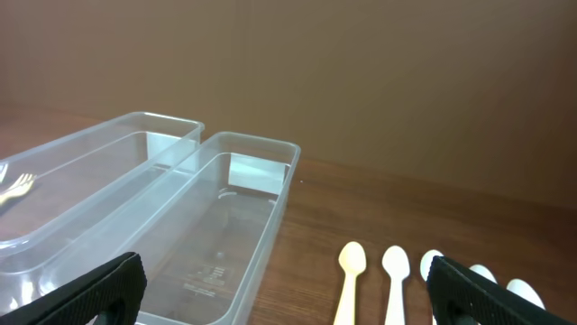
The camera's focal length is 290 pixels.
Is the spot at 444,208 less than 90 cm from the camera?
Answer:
Yes.
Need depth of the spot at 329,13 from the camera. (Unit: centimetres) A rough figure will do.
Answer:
52 cm.
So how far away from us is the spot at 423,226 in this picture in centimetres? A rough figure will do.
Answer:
45 cm.
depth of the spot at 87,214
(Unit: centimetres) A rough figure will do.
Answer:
28 cm.
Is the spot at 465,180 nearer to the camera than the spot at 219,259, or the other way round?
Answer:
The spot at 219,259.
